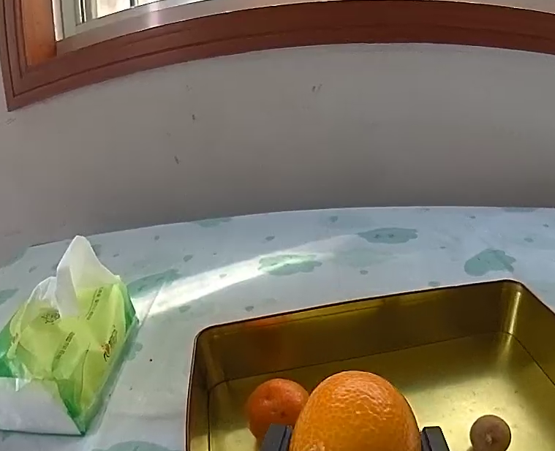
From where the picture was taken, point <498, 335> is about 12.2 inches away.
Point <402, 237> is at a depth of 19.4 inches.
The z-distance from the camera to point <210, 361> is 11.6 inches.
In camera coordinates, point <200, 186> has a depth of 29.0 inches.
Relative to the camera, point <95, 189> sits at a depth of 30.2 inches.
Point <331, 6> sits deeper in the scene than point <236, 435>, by 13.1 inches.
